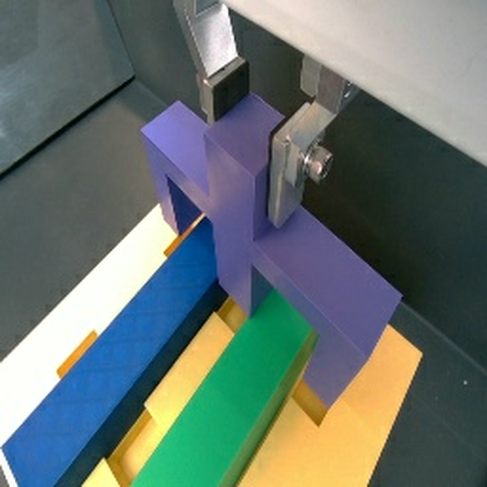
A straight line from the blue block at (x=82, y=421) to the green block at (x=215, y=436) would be 3.1 inches long.
